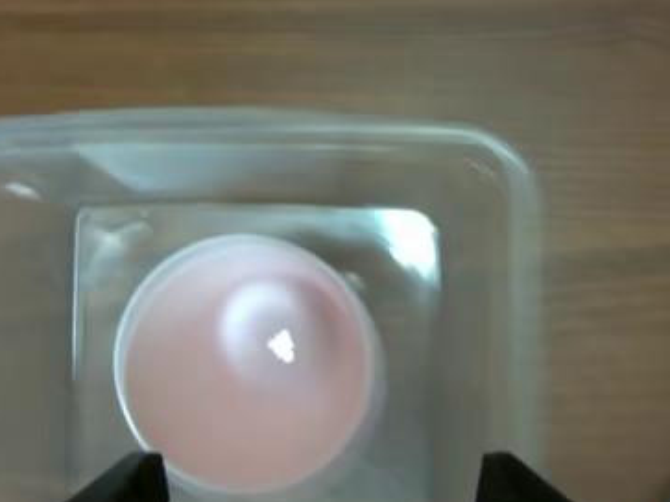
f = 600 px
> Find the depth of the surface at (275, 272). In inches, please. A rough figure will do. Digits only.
7
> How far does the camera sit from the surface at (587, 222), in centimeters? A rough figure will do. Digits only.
26
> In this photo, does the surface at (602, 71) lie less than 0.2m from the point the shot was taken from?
no
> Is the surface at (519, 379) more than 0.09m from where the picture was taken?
yes
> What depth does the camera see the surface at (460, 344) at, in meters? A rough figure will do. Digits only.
0.26
